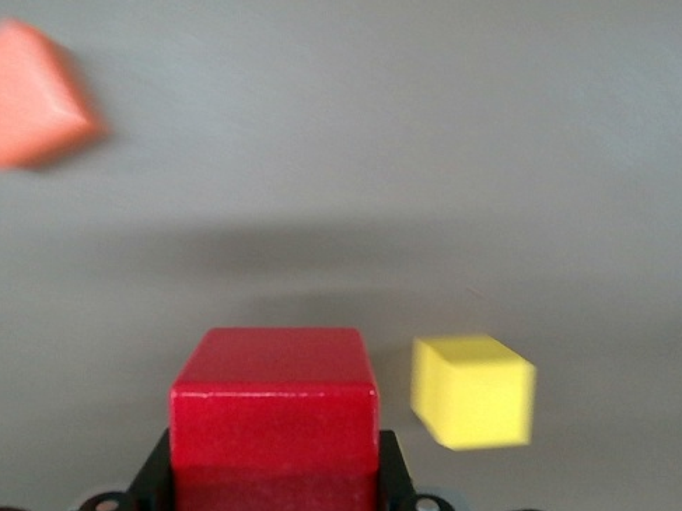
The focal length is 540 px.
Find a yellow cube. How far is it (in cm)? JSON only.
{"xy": [472, 385], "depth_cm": 28.8}
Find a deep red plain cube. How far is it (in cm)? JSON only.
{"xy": [273, 406], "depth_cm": 12.8}
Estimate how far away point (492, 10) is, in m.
0.31
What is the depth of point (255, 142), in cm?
29.8
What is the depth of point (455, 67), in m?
0.31
